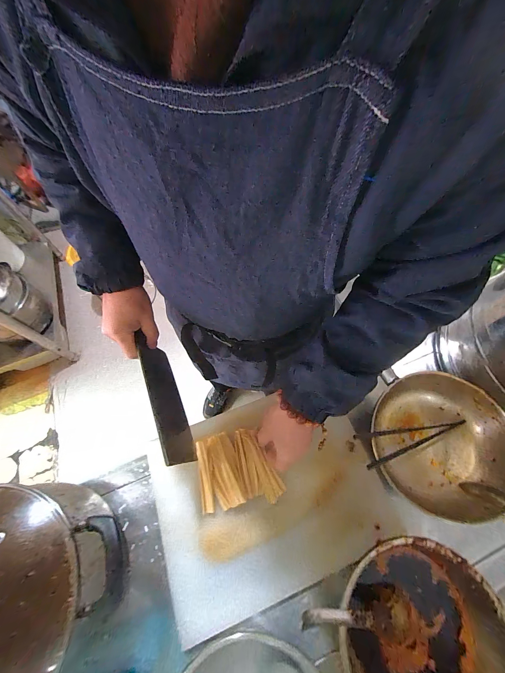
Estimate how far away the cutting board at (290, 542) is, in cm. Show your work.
Opposite edges: (169, 590), (380, 480)
Real span ≈ 41.4 cm
Span in the image = √((380 − 169)² + (590 − 480)²) = 238 px
Focal length ≈ 250 px
Depth = focal length × real span ÷ span in the image = 250 × 41.4 ÷ 238 = 43.5 cm
